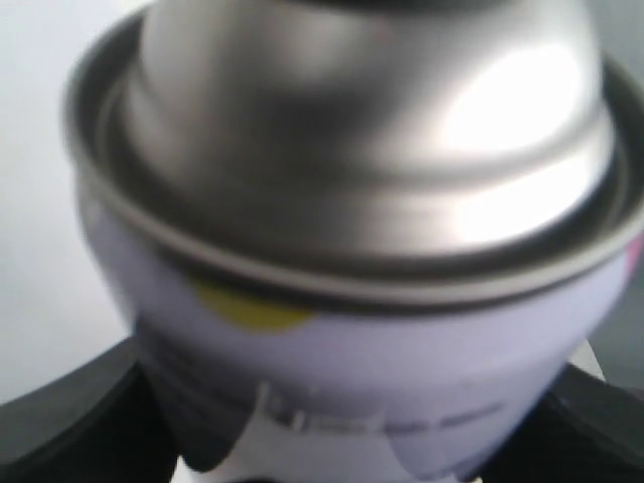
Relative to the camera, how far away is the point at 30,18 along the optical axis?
0.21 meters

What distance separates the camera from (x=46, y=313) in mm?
197

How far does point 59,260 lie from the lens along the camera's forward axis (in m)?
0.20

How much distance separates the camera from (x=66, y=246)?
0.677 feet

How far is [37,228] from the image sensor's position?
200 mm

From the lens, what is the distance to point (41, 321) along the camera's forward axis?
7.70 inches

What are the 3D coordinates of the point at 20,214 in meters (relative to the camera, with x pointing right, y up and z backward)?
(-0.118, 0.003, -0.197)

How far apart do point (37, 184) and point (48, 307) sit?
0.05 m

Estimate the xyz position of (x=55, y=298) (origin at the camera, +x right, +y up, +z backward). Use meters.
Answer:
(-0.106, -0.030, -0.201)

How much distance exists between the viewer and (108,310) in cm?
21.3

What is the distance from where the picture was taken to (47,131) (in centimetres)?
21.0

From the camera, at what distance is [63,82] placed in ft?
0.71

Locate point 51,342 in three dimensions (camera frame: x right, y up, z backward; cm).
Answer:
(-10.6, -4.7, -19.7)

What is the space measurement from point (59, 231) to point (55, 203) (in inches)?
0.47
